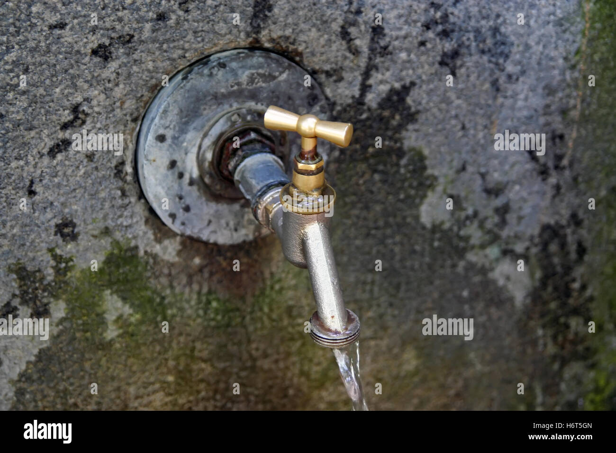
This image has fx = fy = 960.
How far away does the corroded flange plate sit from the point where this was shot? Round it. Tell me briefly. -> The corroded flange plate is at a depth of 65 centimeters.
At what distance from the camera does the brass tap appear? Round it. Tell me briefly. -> The brass tap lies at roughly 57 centimeters from the camera.
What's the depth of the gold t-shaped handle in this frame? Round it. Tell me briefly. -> The camera is separated from the gold t-shaped handle by 56 centimeters.
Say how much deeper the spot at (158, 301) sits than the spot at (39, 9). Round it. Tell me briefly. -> Relative to the spot at (39, 9), the spot at (158, 301) is further back by 11 centimeters.
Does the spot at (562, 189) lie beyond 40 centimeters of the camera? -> Yes
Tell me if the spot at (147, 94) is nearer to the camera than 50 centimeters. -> No
